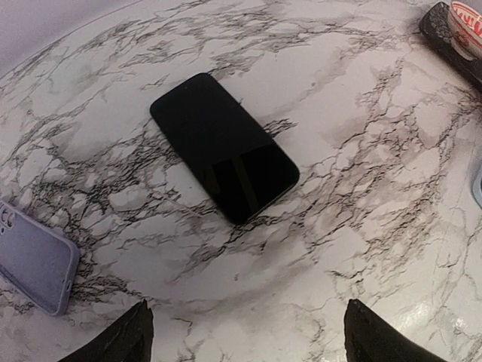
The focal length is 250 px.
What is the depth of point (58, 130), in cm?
23.6
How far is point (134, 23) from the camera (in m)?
0.292
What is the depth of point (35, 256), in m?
0.188
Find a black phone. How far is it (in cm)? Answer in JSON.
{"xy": [236, 161], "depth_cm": 20.9}
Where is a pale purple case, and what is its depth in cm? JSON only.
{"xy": [39, 260], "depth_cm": 18.7}
